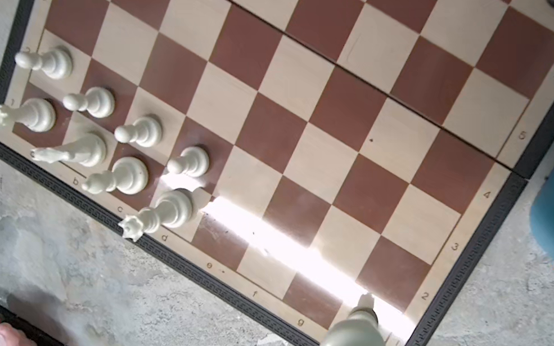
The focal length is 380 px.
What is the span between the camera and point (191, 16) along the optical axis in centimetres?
21.6

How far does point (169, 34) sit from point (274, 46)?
59mm

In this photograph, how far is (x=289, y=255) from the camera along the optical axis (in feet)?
0.713

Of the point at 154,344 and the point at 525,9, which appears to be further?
the point at 154,344

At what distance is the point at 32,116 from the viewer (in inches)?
9.58

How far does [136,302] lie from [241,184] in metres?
0.115

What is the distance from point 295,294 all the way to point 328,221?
4.5 cm

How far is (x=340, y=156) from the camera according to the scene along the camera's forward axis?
0.200 meters

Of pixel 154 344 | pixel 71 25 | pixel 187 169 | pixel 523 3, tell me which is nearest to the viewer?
pixel 523 3

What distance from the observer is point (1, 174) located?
0.288 meters

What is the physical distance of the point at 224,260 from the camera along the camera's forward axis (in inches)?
9.07

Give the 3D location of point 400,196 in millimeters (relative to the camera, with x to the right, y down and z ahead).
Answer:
(66, 12, 193)

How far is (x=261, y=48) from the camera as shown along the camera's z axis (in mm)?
206

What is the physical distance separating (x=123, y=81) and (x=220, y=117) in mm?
59

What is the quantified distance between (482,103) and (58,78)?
0.770 ft

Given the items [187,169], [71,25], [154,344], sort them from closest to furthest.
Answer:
[187,169], [71,25], [154,344]

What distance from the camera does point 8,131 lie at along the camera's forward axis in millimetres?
263

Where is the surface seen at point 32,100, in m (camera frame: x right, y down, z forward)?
(-0.133, -0.038, 0.247)

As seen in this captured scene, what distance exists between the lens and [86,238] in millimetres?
277

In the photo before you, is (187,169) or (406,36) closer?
(406,36)

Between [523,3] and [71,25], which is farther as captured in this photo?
[71,25]

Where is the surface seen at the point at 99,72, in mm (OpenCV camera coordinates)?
(-95, -53, 238)

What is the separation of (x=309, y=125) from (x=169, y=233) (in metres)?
0.104
